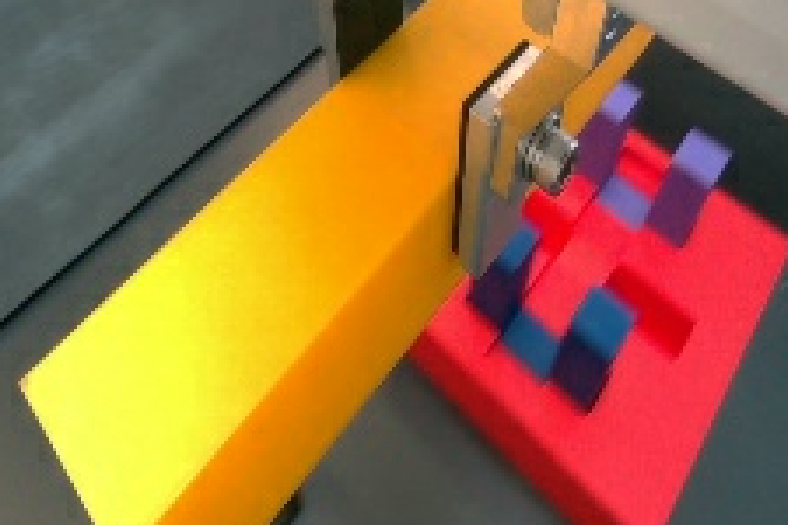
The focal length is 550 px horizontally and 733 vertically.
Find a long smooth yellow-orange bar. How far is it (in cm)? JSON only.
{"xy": [190, 407], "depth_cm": 10.5}
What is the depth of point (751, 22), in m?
0.058
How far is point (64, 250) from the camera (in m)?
0.474
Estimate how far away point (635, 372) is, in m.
0.371
